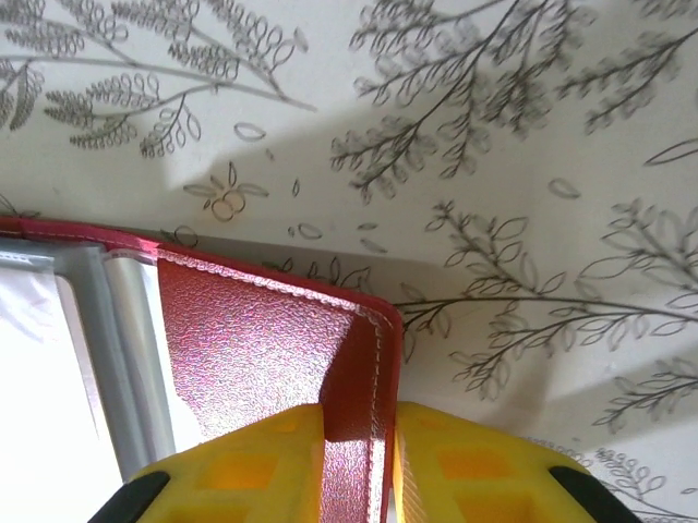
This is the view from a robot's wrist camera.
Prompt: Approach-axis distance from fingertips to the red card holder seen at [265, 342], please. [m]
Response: 0.009m along the approach axis.

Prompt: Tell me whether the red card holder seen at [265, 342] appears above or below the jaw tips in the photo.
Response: In the photo, the red card holder seen at [265, 342] is above the jaw tips.

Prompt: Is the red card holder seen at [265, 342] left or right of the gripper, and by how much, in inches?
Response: It's 0.8in to the left.

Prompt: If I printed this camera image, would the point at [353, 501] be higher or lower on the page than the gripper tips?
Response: In the camera image, the point at [353, 501] appears lower than the gripper tips.

